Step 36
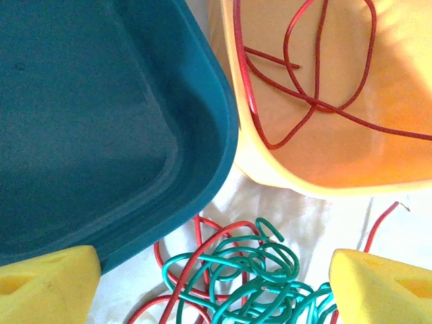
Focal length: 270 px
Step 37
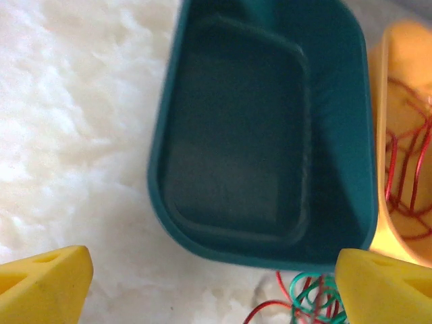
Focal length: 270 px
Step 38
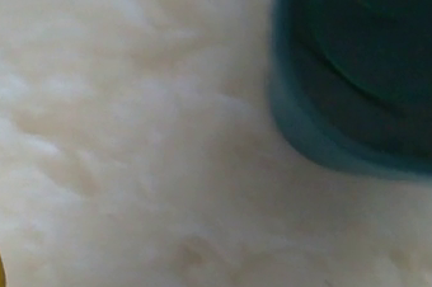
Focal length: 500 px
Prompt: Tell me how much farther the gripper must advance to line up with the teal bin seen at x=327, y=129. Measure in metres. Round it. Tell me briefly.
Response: 0.08 metres in the pointing direction.

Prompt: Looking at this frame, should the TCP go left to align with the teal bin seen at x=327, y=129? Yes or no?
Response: No.

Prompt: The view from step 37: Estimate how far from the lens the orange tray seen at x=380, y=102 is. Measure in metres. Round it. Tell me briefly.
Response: Approximately 0.22 metres.

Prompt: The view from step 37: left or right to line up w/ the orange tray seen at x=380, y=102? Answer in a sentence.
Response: For the orange tray seen at x=380, y=102, it's right.

